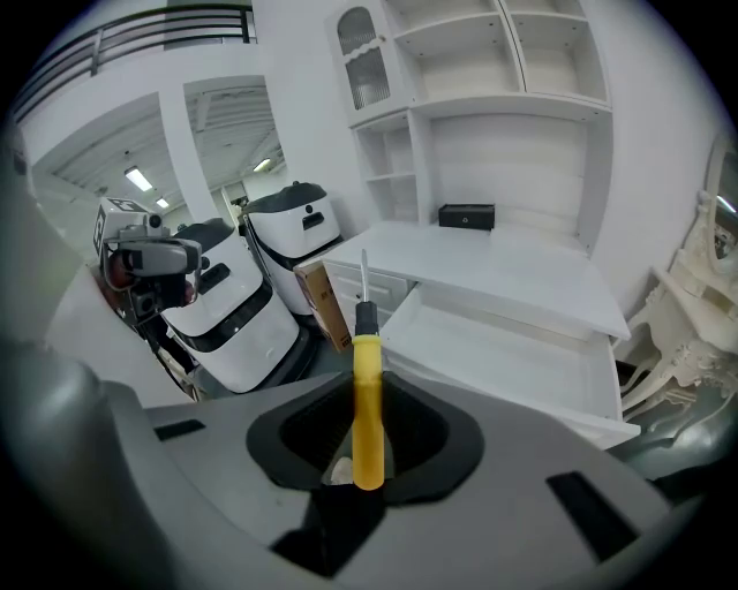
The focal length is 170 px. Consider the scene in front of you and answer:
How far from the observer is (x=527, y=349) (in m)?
0.33

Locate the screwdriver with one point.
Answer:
(367, 414)

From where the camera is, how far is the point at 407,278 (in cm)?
47.1

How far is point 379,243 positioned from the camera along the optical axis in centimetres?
67.0

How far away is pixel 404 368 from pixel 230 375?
2.897 ft

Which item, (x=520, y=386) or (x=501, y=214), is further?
(x=501, y=214)

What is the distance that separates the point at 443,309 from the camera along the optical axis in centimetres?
49.8

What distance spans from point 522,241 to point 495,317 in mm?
330

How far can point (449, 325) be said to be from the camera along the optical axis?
0.45 metres

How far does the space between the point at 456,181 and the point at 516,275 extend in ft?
1.82

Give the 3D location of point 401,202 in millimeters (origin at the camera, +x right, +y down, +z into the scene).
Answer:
(175, -505, 907)

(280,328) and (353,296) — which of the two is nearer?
(353,296)

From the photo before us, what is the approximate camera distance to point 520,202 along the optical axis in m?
0.55

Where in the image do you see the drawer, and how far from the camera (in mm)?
(507, 357), 335 mm

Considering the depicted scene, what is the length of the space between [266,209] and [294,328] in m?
0.73

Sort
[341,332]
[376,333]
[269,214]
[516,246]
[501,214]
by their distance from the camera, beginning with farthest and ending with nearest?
1. [341,332]
2. [269,214]
3. [501,214]
4. [516,246]
5. [376,333]

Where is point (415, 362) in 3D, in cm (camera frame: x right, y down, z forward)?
(7.7, 12.2, 28.2)

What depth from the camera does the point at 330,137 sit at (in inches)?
35.29

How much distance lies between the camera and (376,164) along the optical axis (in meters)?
0.74
